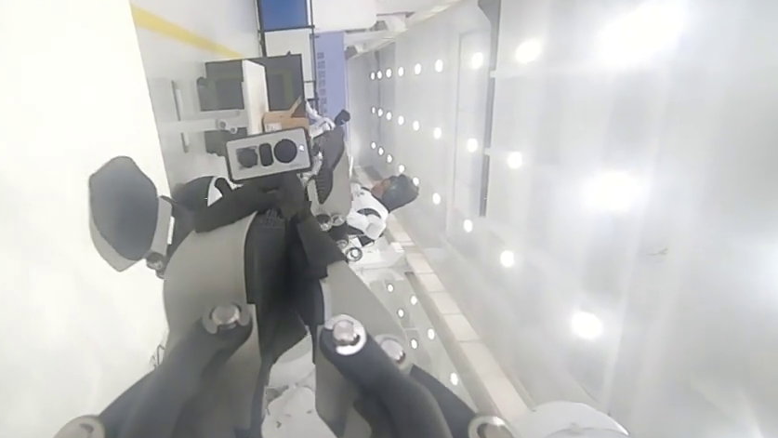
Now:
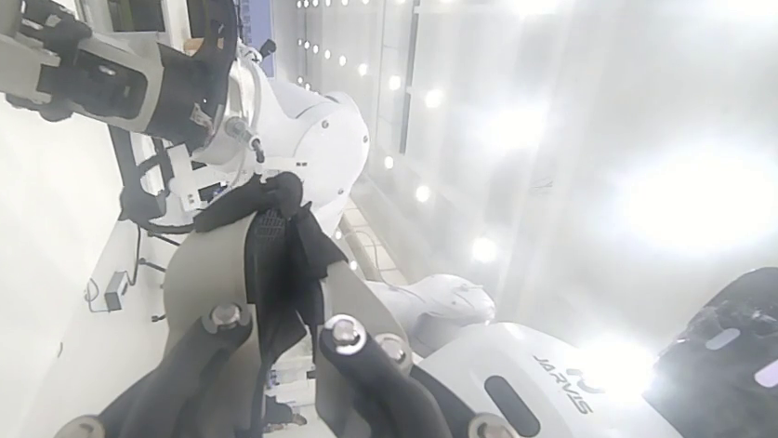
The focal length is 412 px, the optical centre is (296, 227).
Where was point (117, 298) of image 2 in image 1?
hidden
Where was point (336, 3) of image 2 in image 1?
[409, 72]
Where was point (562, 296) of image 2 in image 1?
[695, 391]
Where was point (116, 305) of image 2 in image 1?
hidden
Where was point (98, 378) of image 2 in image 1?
out of view
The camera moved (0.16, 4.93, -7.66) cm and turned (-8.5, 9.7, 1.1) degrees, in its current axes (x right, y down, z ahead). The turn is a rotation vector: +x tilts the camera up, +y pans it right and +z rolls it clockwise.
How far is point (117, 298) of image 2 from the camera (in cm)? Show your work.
Same point in image 1: hidden, so can't triangulate
Depth by eye ≈ 252.5 cm
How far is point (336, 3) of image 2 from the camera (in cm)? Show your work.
Same point in image 1: (409, 72)
Lens distortion: small
Corrected for the turn = (409, 72) rotated by (8.5, -9.7, -1.1) degrees = (338, 2)
Parallax in x = 338 - 336 = 2 px, too small to triangulate
Depth by eye ≈ 666.4 cm
